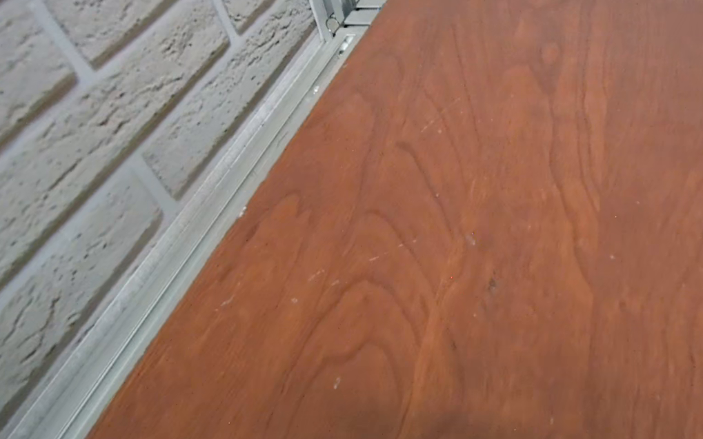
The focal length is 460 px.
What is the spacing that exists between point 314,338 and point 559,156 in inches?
6.00

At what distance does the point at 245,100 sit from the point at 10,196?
18.0cm

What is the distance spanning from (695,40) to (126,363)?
38.6cm

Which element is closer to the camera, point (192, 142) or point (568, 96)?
point (568, 96)

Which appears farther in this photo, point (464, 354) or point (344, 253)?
point (344, 253)

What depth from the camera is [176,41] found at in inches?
13.11

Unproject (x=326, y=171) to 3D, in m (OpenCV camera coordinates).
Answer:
(-0.012, -0.026, 0.277)

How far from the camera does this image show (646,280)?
17.6 centimetres

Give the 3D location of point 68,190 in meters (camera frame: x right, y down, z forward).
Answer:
(-0.149, -0.014, 0.282)

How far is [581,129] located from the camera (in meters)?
0.24

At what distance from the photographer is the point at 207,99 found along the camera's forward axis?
1.185ft

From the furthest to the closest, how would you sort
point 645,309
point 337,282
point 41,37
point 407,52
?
point 407,52 > point 41,37 > point 337,282 > point 645,309

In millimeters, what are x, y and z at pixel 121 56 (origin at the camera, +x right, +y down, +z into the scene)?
(-130, -89, 299)

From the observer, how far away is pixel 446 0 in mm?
375

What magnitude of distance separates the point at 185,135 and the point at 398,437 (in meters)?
0.26

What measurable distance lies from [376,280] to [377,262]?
0.01m

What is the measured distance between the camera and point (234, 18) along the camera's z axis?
377 millimetres

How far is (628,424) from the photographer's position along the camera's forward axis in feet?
0.48

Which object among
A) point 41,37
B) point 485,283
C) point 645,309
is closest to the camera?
point 645,309

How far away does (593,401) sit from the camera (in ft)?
0.51

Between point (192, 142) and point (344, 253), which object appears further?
point (192, 142)

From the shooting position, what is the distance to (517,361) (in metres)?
0.17
